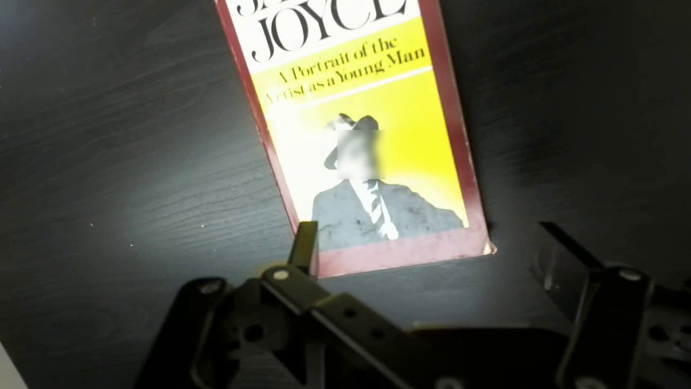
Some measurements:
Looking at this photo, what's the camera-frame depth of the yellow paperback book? 20.8 cm
